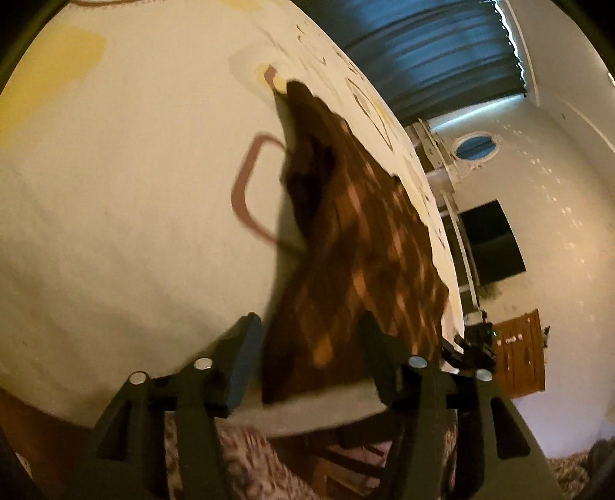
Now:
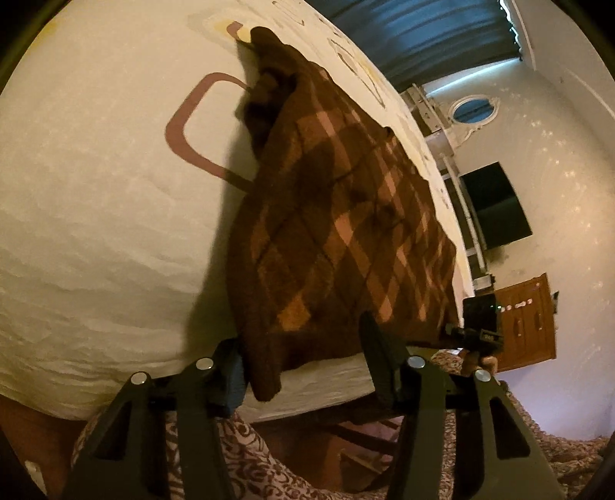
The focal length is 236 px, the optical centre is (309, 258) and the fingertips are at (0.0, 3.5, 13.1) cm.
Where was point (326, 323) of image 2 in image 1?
[342, 356]
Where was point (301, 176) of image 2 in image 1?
[335, 249]
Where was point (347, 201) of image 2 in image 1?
[363, 261]
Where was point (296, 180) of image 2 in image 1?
[331, 253]
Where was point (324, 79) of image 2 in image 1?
[346, 135]
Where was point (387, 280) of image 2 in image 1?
[388, 325]
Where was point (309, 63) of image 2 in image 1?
[335, 121]
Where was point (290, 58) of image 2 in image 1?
[325, 126]
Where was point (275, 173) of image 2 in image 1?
[319, 251]
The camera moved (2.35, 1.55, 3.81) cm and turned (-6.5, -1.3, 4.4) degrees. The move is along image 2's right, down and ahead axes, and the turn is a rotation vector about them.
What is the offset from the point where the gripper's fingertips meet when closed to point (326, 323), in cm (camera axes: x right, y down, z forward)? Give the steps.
Same point in image 1: (342, 356)
Lens distortion: too large to triangulate
Depth by eye ≈ 12.8 cm
Right of the camera = (x − centre x) × depth / focal length = (326 − 309) × 12.8 / 236 = 0.9 cm
Down from the camera = (y − centre y) × depth / focal length = (323 − 258) × 12.8 / 236 = 3.5 cm
From the fingertips = (right, down, depth) − fingertips = (0.9, 3.5, 12.8) − (0.0, 3.5, 13.1) = (0.9, 0.0, -0.3) cm
Between the fingers? yes
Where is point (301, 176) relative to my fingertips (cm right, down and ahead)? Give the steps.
Same point in image 1: (335, 249)
Lens distortion: too large to triangulate
Depth by eye ≈ 13.8 cm
Right of the camera ≈ -0.5 cm
Down from the camera ≈ -5.0 cm
From the fingertips = (right, down, depth) − fingertips = (-0.5, -5.0, 13.8) − (0.0, 3.5, 13.1) = (-0.5, -8.5, 0.7) cm
Between the fingers? no
